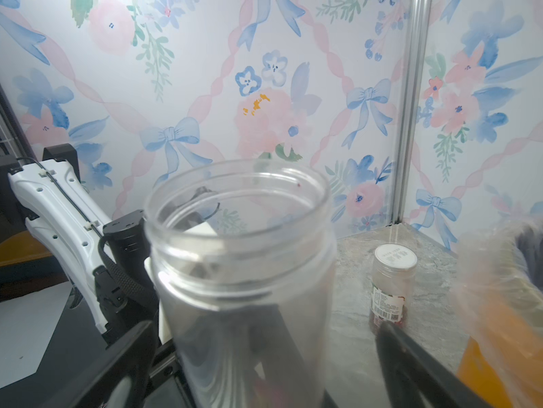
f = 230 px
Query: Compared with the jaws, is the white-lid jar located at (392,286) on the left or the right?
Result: Right
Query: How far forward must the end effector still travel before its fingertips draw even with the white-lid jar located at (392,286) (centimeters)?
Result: 22.5 centimeters
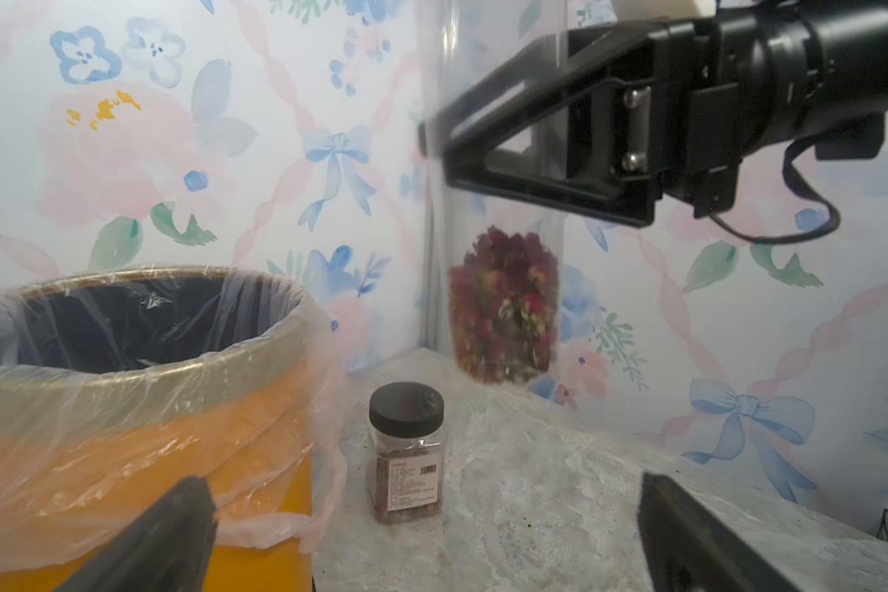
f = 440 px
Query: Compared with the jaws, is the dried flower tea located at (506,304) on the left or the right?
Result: Right
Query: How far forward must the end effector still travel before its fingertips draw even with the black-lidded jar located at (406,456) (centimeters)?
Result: 26.3 centimeters
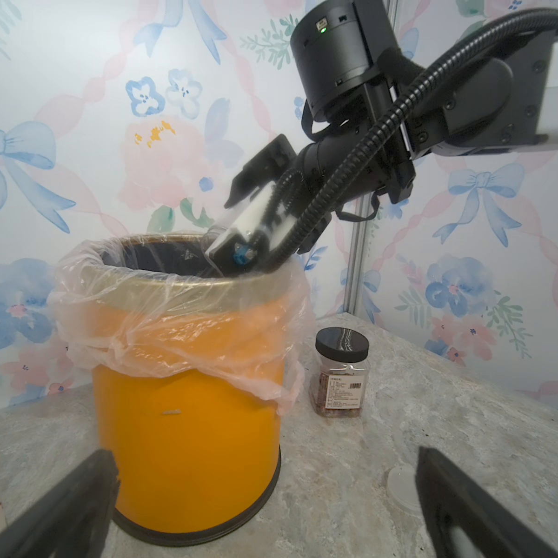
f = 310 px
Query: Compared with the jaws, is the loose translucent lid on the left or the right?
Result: Right
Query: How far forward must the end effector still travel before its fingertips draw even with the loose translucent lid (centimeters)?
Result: 17.8 centimeters
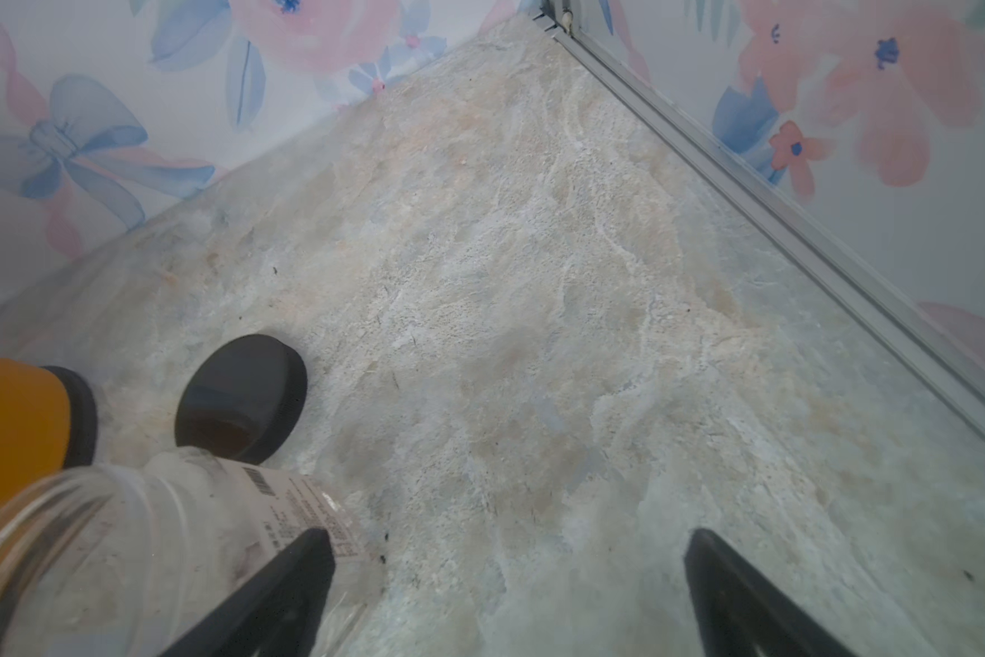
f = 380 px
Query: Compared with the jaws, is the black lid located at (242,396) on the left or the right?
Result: Left
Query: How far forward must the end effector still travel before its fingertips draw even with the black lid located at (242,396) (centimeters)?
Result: 15.8 centimeters
